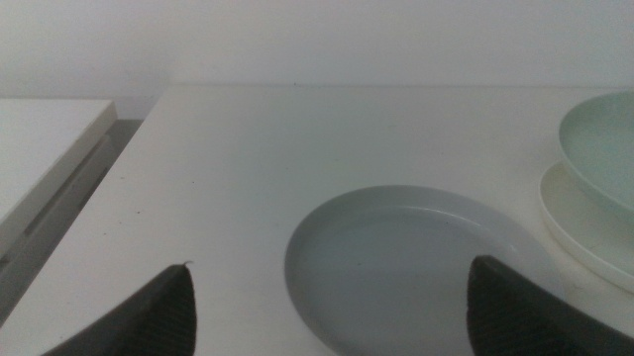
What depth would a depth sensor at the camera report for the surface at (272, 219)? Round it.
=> 37 cm.
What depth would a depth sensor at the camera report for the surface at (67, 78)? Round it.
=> 60 cm.
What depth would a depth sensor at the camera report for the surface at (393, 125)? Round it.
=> 51 cm.
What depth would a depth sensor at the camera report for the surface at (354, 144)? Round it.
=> 47 cm.
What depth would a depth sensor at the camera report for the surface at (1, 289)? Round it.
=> 37 cm.
